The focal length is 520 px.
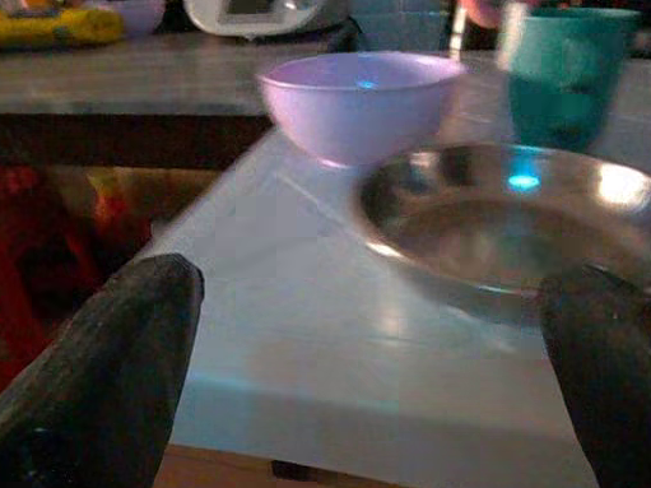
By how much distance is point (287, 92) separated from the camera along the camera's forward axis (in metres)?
0.332

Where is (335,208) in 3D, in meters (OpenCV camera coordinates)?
(0.006, -0.021, 0.308)

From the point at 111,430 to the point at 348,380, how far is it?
0.127m

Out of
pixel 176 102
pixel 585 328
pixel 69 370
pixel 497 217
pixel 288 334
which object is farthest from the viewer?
pixel 176 102

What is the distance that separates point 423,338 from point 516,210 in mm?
120

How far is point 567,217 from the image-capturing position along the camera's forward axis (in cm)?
27.6

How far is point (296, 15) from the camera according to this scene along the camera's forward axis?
0.855m

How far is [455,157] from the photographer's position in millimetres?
300

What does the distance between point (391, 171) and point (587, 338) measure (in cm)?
20.4

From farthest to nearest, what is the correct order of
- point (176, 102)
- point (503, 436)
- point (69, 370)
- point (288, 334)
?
point (176, 102) > point (288, 334) > point (503, 436) > point (69, 370)

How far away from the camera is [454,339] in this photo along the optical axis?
20.1 centimetres

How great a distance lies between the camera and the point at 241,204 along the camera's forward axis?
0.318 meters

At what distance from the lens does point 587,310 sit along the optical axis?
0.084m

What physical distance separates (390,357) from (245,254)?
103 millimetres

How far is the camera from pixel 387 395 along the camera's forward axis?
17.6 centimetres

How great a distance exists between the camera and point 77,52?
2.909 ft

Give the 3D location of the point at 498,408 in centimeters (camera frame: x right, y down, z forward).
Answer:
(5.7, 5.4, 17.0)

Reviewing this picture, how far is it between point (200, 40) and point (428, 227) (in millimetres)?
805

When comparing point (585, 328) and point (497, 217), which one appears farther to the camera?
point (497, 217)

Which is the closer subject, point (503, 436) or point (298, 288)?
point (503, 436)

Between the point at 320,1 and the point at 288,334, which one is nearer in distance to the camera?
the point at 288,334

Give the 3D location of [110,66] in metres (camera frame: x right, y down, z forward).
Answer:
(-0.321, -0.264, 0.766)

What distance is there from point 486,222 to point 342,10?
0.817m
